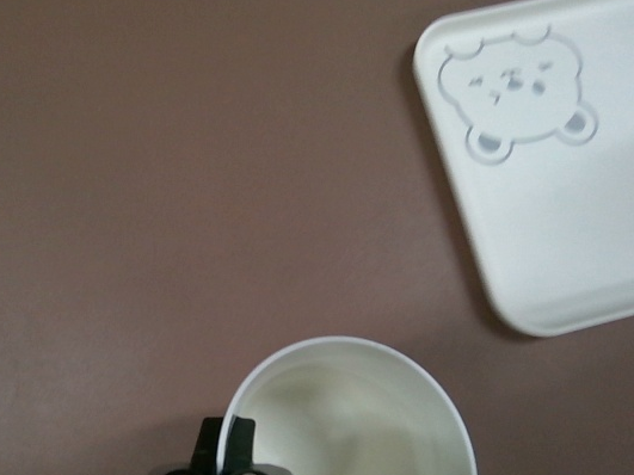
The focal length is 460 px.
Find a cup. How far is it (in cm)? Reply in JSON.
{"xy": [343, 408], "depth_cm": 19.2}
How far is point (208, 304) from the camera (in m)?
0.291
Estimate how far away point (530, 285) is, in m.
0.292
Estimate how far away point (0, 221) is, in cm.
29.8
